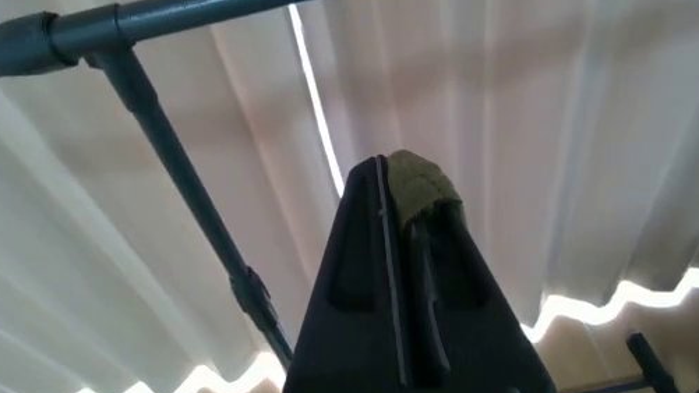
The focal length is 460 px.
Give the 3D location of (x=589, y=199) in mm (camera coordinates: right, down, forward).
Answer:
(486, 7, 911)

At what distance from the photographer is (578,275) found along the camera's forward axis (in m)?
1.087

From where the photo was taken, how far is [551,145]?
29.71 inches

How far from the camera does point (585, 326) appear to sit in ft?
3.878

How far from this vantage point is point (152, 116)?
30.2cm

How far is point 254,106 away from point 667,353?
1.137m

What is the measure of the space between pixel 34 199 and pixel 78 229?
9.0 centimetres

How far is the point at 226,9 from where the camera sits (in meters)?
0.248

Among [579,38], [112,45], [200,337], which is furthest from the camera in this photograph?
[200,337]

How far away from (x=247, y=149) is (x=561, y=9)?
1.649 feet

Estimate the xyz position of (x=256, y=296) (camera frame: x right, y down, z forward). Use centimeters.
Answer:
(-9.5, 10.0, 45.9)

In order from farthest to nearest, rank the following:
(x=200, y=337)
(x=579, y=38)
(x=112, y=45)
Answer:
(x=200, y=337)
(x=579, y=38)
(x=112, y=45)

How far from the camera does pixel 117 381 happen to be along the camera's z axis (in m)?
1.197

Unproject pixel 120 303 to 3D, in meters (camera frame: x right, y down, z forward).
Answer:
(-0.495, 0.230, 0.981)

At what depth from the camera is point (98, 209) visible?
0.741m

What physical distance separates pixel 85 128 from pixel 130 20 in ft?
1.528

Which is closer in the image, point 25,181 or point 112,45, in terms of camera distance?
point 112,45

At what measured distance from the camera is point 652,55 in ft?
2.245

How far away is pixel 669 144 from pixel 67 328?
4.143ft

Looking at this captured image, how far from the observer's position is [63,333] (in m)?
1.010

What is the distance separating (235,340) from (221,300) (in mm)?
186

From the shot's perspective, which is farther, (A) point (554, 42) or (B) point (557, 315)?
(B) point (557, 315)

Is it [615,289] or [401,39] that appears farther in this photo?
[615,289]
